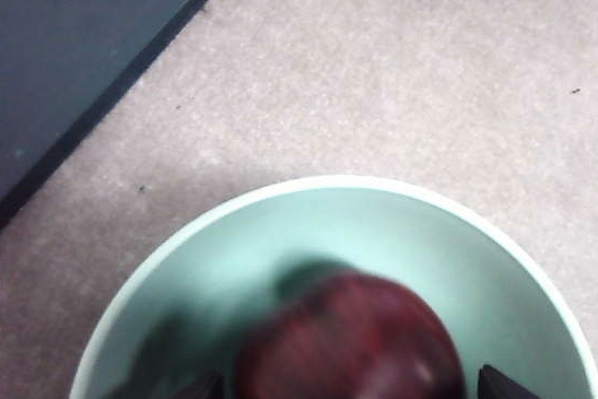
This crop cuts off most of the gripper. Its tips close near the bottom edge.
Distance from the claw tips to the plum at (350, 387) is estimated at 21 mm.
